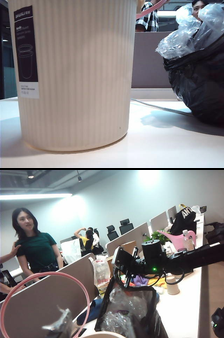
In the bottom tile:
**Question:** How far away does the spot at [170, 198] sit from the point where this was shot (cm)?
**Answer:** 414.2cm

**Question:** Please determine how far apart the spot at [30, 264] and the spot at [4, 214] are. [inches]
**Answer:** 156.9in

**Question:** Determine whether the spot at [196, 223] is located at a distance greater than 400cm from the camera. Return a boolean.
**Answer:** false

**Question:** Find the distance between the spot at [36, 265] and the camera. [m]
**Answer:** 1.669m

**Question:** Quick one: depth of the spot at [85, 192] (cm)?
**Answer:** 529.7cm

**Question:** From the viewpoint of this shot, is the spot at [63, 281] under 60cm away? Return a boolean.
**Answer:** false

